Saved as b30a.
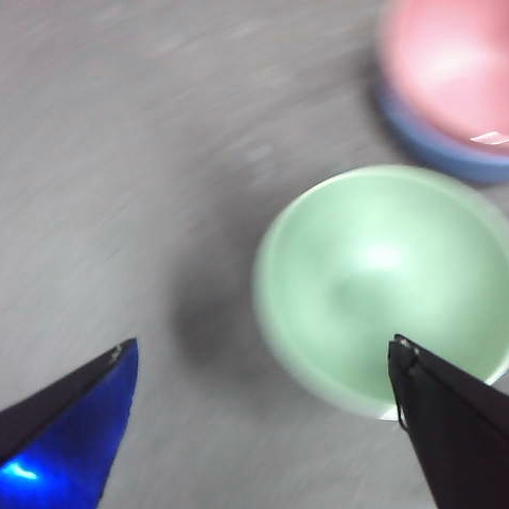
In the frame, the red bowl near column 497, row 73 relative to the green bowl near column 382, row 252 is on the right.
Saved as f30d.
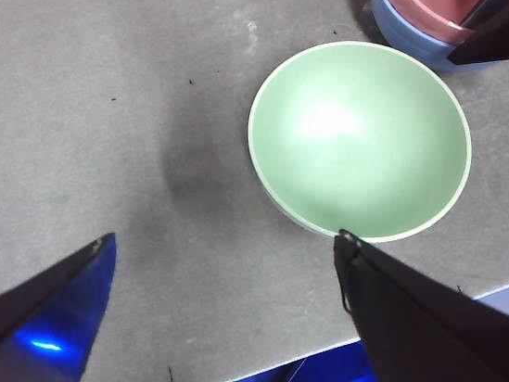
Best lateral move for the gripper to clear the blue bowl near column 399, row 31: left.
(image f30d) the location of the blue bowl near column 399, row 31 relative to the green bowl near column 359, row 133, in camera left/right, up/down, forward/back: 2 centimeters right, 8 centimeters up and 2 centimeters back
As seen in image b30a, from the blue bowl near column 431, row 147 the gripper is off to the left.
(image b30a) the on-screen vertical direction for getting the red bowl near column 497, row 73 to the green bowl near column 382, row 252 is down
